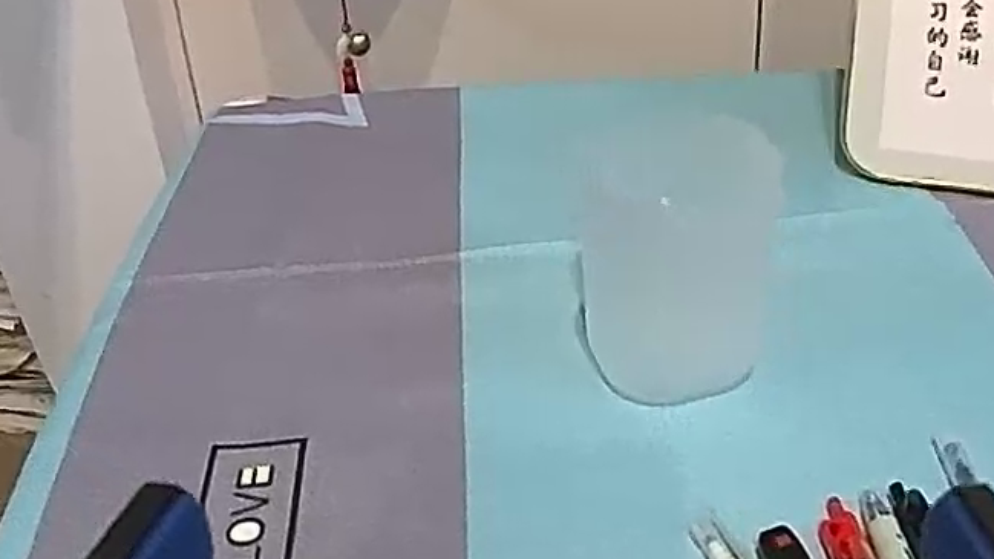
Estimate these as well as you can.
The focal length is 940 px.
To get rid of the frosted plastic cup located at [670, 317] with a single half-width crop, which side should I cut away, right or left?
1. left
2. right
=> 2
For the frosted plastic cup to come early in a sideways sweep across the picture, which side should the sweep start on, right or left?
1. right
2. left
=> 1
